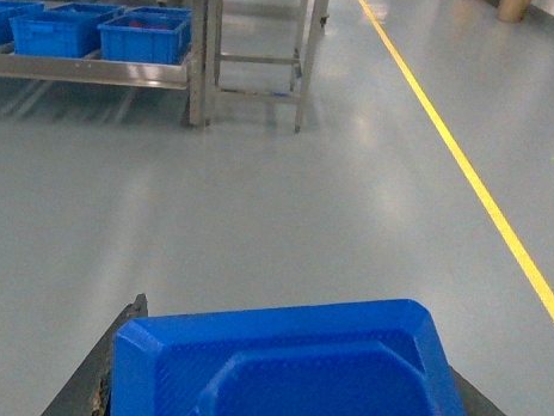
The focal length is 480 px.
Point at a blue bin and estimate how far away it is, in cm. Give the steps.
Location: (148, 38)
Opposite edges: (102, 35), (183, 40)
Span in pixels = √((183 − 102)² + (40 − 35)²) = 81 px
Physical span ≈ 35.6 cm
Distance from the camera = focal length × physical span / span in pixels = 480 × 35.6 / 81 = 211.0 cm
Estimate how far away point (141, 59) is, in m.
2.153
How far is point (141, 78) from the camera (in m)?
2.168
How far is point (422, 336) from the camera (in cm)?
6.8
